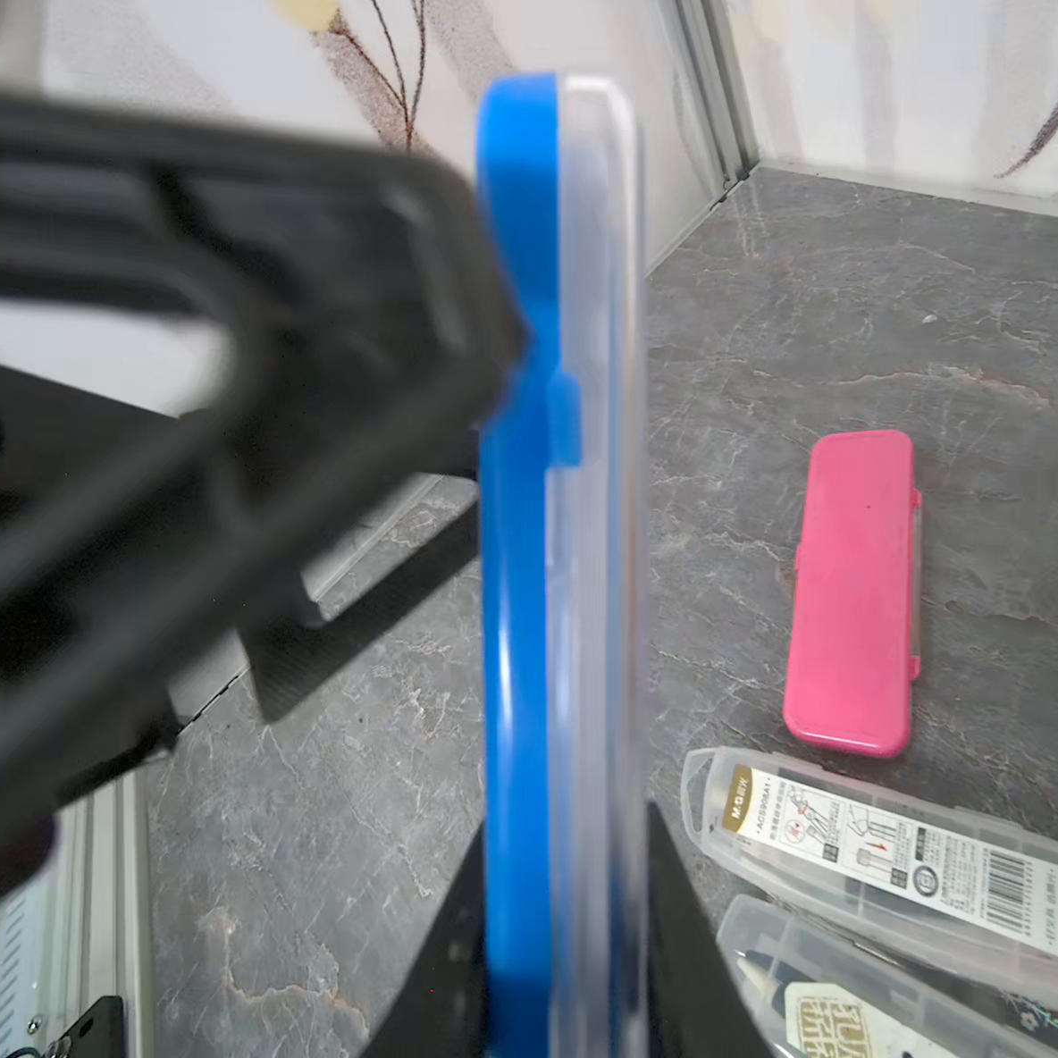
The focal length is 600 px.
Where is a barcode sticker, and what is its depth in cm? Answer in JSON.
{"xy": [993, 888], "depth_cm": 19.3}
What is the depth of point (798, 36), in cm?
46.6
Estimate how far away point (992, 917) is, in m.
0.190
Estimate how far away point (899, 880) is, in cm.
20.5
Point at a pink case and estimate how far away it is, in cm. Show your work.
Pixel: (856, 594)
Endpoints: (845, 750), (873, 432)
Size in the image = sqrt((873 - 845)^2 + (750 - 432)^2) = 319 px
Actual size: about 15.5 cm
Depth = focal length * actual size / size in the image = 600 * 15.5 / 319 = 29.2 cm
